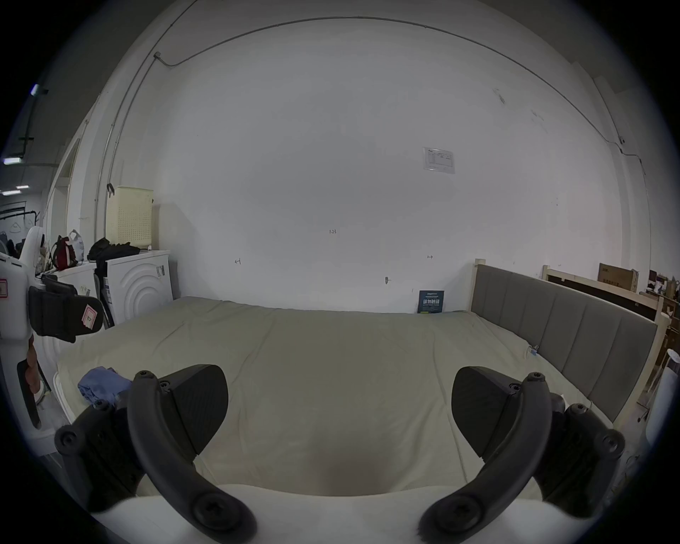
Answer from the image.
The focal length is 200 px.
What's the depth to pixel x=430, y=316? 41.5 inches
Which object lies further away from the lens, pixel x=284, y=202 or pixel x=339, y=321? pixel x=284, y=202
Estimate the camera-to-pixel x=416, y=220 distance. 45.2 inches
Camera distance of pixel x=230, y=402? 15.9 inches
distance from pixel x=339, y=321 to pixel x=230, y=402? 26.2 inches
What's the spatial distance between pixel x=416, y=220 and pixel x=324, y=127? 33.1 inches
